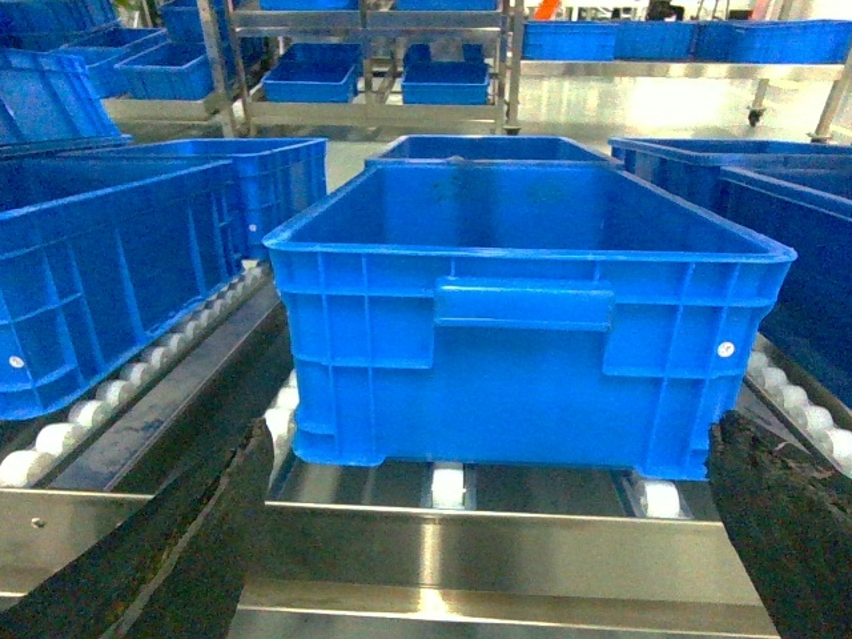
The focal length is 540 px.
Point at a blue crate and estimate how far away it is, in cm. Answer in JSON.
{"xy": [501, 313], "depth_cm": 30.6}
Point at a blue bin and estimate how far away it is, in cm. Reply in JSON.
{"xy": [684, 167], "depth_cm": 76.9}
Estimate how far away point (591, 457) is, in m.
0.365
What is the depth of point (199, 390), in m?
0.441
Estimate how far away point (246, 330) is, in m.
0.552
